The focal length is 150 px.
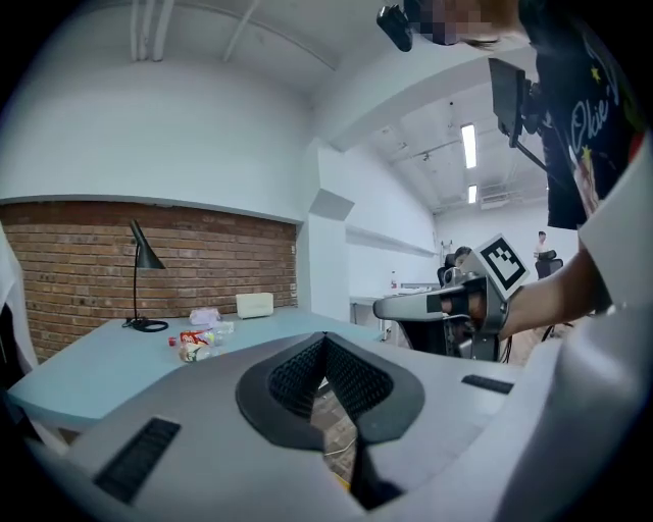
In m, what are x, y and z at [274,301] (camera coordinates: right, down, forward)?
(-0.364, 0.328, 1.085)

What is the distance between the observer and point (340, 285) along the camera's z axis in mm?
1257

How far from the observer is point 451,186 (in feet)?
10.84

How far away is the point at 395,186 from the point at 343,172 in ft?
6.26

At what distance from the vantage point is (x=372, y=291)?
6.301 ft

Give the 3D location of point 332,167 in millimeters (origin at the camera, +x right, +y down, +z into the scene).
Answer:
(63, -724, 1141)

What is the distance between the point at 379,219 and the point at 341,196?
1006 millimetres

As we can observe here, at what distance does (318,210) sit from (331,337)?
1.15 m

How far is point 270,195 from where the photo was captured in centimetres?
100.4

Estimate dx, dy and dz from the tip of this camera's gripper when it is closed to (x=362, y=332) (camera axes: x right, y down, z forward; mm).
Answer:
(146, 252, 461)

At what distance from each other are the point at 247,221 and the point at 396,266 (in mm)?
2323

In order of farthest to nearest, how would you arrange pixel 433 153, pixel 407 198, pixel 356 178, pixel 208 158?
pixel 407 198 > pixel 433 153 > pixel 356 178 > pixel 208 158

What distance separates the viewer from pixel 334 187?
3.670 ft

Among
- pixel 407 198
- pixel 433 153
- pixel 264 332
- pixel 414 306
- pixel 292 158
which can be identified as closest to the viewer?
pixel 414 306

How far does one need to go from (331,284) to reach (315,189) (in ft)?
2.42

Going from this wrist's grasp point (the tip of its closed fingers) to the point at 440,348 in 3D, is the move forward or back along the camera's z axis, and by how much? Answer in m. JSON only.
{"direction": "forward", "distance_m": 0.042}

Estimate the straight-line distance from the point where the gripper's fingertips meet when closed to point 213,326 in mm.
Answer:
681

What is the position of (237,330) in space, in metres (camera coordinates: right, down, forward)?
(-0.384, 0.327, 0.588)

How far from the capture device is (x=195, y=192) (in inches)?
26.75

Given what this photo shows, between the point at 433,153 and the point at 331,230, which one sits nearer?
the point at 331,230

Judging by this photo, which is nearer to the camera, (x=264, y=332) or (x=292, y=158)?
(x=264, y=332)

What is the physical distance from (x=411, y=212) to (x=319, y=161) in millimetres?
2752

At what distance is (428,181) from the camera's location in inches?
123.41

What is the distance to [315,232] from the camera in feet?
3.81

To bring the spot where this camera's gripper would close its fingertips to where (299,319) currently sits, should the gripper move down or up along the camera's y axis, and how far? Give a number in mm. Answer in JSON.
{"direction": "down", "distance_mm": 286}

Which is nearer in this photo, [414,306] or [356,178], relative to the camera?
[414,306]

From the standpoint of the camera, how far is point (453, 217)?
425.9 centimetres
